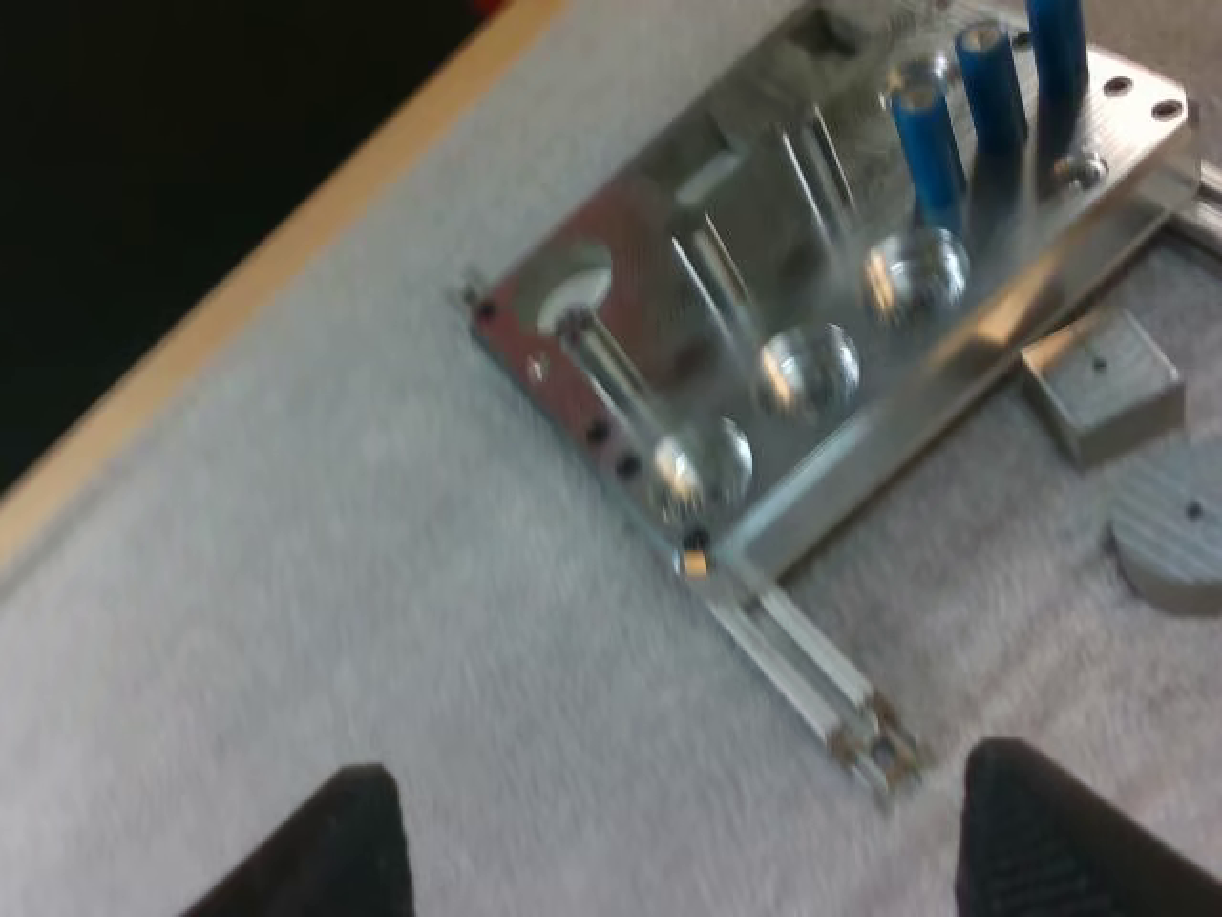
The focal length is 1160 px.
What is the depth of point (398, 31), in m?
1.005
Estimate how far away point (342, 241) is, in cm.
66.9
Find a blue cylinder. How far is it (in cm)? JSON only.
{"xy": [986, 56], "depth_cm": 39.8}
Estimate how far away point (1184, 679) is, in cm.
37.5
